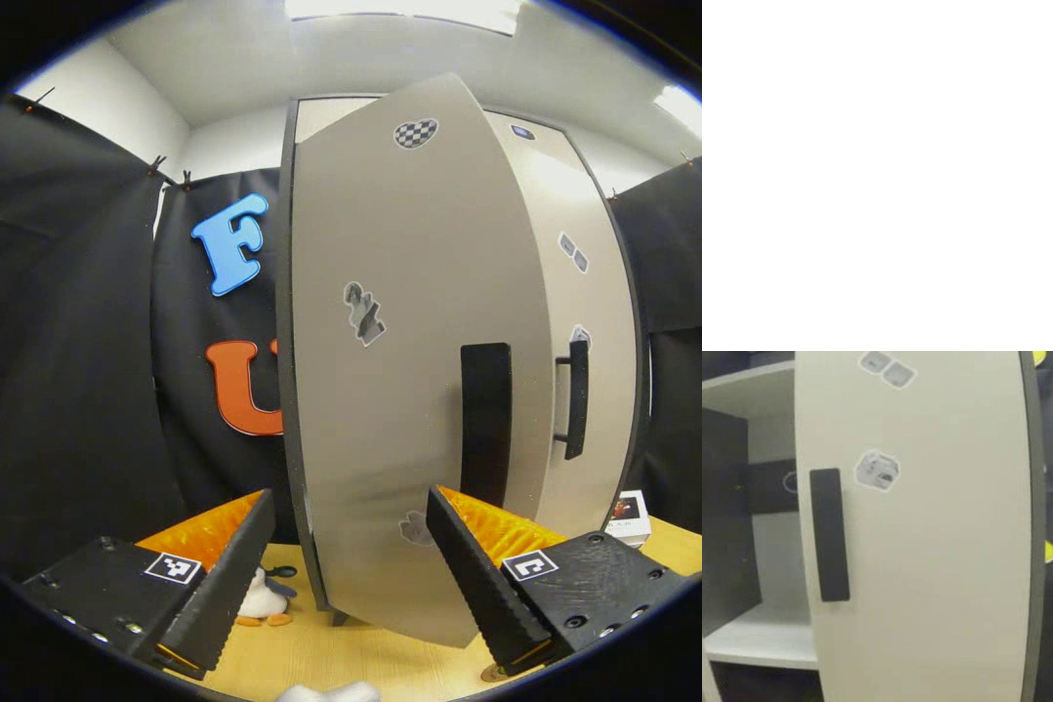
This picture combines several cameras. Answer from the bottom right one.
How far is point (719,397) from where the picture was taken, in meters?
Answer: 0.539 meters
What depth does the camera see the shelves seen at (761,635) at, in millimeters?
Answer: 558 millimeters
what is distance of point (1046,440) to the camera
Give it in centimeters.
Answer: 91.9 centimeters
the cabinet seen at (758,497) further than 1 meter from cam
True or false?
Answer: false
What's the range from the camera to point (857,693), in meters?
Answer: 0.431 meters
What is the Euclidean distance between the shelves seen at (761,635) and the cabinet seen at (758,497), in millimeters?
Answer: 314 millimeters
